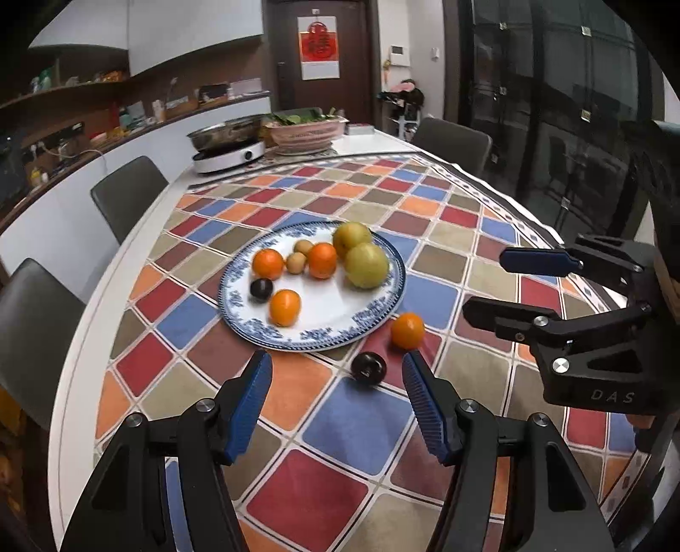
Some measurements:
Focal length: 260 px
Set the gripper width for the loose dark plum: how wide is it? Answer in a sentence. I'd put it at 3.0 centimetres.
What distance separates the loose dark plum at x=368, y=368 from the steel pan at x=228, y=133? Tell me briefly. roughly 74.4 centimetres
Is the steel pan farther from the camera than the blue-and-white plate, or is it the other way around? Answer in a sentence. I'd go with the steel pan.
